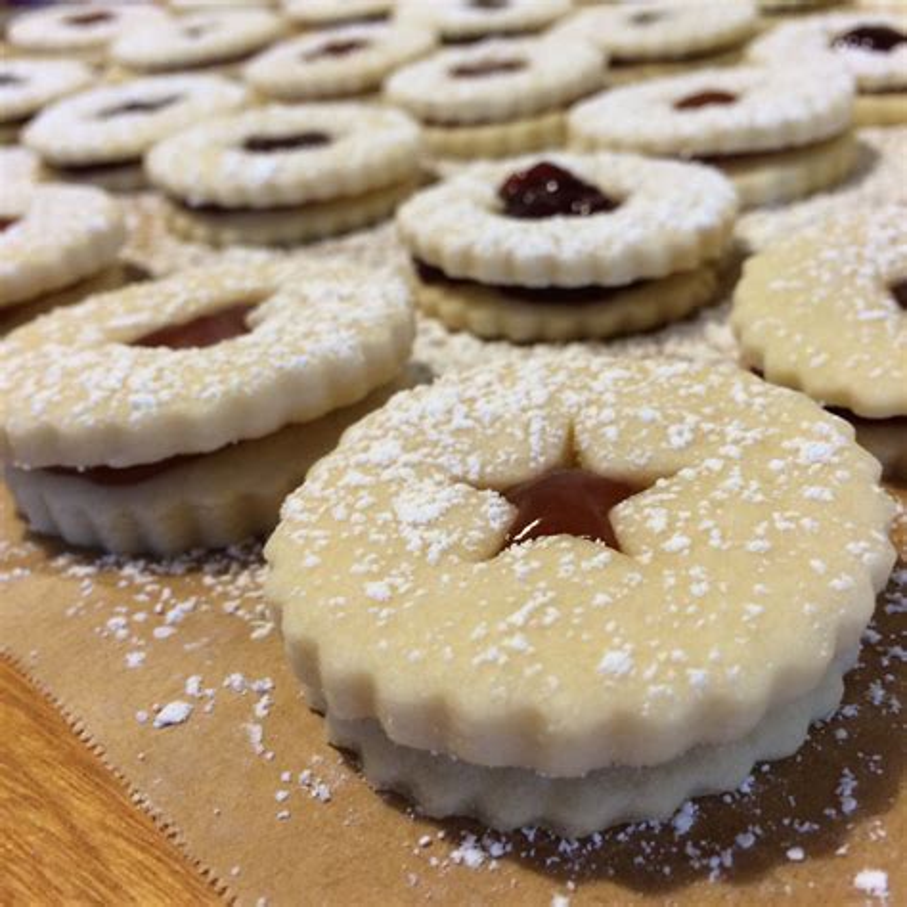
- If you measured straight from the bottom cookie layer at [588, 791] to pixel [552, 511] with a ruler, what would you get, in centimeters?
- About 3.0 cm
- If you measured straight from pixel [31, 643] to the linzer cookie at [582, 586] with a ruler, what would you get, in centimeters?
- About 6.9 cm
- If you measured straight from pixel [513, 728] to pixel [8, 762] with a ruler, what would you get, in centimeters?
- About 5.8 cm
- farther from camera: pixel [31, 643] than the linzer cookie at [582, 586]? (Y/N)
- Y
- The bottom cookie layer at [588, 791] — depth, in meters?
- About 0.167 m
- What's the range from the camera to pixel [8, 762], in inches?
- About 7.3 in
